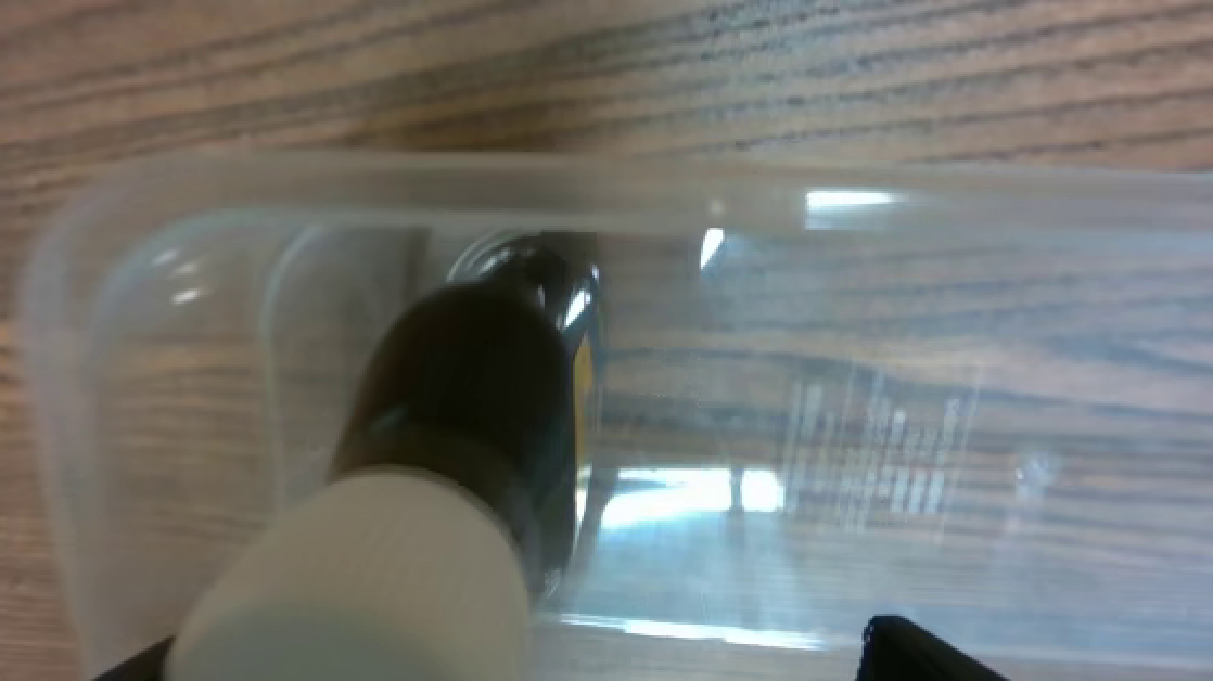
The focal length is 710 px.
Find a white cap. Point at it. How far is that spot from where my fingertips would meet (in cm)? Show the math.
Where the fingertips would meet: at (558, 641), depth ≈ 9.5 cm
White cap: at (352, 647), depth ≈ 5.7 cm
Ahead = object depth − fingertip depth = 5.7 − 9.5 = -3.8 cm
Right of the fingertips ≈ -1.6 cm
Down from the fingertips ≈ -1.3 cm
Distance = √(ahead² + right² + down²) = √((-3.8)² + (-1.6)² + (-1.3)²) = 4.3 cm
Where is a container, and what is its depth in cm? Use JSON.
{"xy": [925, 432], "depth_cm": 16.7}
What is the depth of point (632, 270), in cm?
15.8
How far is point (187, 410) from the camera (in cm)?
17.8
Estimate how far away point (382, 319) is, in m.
0.166
